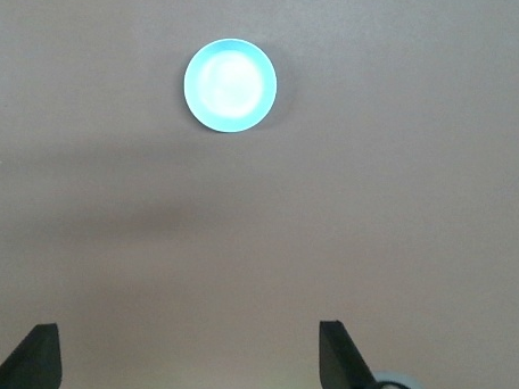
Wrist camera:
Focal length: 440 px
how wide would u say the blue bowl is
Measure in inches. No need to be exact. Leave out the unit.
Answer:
5
